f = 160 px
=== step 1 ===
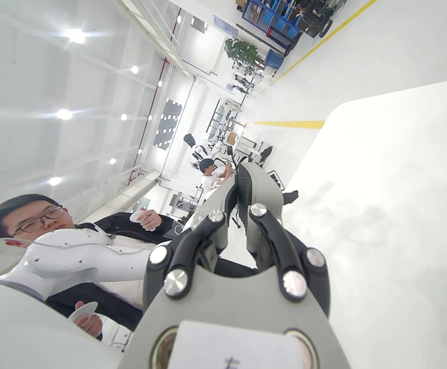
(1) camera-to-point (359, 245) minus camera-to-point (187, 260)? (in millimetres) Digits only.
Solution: 226
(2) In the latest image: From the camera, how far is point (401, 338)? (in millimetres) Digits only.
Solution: 198
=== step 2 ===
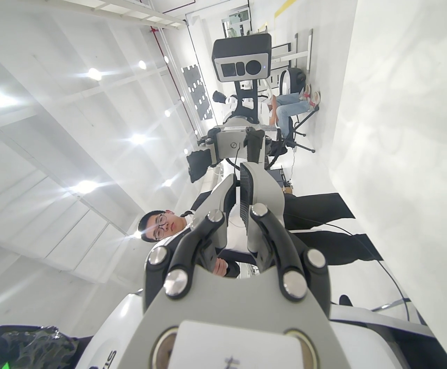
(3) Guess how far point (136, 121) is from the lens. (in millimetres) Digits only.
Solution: 3978
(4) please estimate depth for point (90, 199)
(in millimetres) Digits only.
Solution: 3047
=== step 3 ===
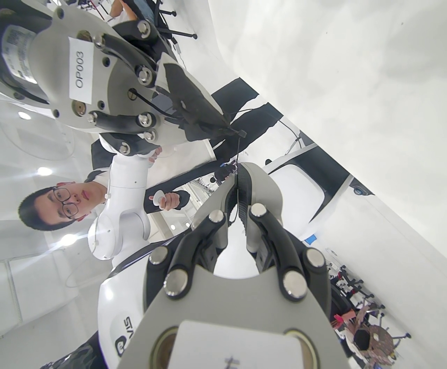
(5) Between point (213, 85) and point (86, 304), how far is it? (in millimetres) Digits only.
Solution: 5857
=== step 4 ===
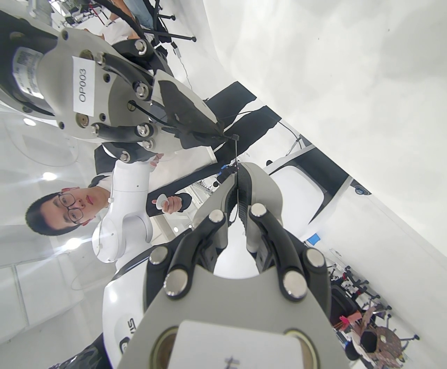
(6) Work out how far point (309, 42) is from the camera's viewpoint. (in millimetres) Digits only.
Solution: 212
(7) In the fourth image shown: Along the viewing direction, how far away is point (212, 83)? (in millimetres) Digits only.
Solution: 2679
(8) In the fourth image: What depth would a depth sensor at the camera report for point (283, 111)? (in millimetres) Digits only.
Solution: 359
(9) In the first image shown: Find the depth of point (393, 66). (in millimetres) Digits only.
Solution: 1196
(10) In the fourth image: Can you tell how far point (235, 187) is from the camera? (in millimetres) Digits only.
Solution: 106
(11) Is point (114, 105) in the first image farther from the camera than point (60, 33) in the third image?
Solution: yes
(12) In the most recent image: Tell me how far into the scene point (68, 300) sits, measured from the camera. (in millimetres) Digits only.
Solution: 3677
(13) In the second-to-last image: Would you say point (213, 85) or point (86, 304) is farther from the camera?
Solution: point (86, 304)
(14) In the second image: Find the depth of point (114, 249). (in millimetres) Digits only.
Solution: 3269
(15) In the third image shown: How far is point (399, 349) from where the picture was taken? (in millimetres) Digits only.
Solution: 2755
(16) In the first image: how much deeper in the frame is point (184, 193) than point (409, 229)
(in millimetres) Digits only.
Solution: 6456
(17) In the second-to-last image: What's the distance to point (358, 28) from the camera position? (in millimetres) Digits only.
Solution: 167
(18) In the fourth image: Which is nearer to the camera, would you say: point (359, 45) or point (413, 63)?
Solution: point (413, 63)
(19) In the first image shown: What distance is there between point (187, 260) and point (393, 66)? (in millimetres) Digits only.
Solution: 1874
